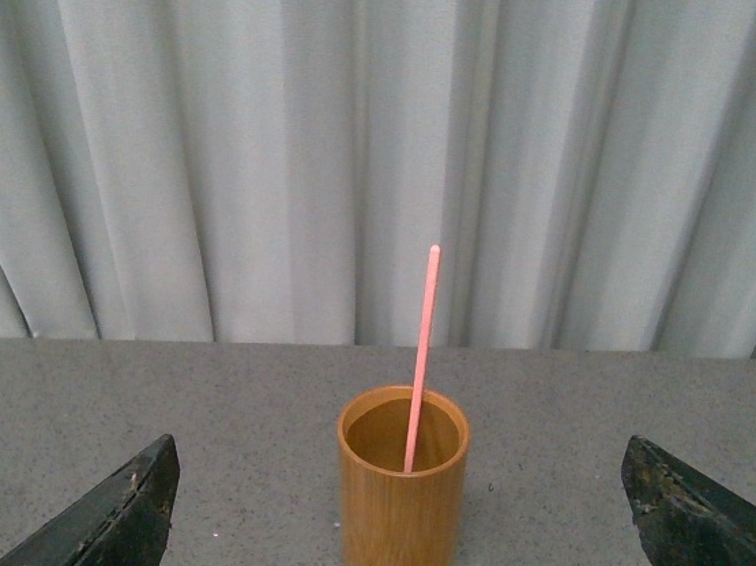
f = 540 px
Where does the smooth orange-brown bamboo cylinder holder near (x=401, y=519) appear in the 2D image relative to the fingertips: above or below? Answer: below
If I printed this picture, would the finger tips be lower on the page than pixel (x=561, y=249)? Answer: yes
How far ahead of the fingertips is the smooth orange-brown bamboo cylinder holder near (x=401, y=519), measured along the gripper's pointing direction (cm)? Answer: 14.3
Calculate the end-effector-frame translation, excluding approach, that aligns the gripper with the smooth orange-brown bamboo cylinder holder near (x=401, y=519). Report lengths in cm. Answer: 2.4 to the right, then 18.6 down
